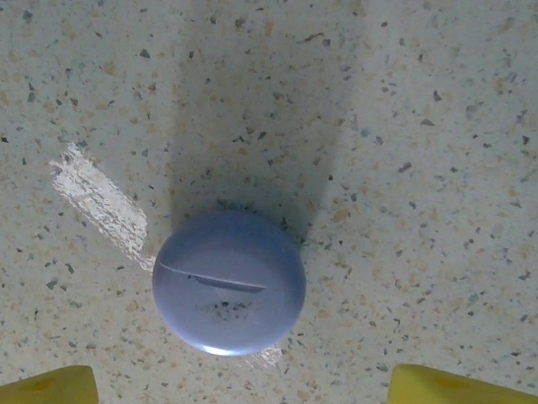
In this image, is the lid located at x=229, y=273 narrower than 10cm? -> Yes
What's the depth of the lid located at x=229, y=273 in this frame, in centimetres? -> The camera is 11.8cm from the lid located at x=229, y=273.
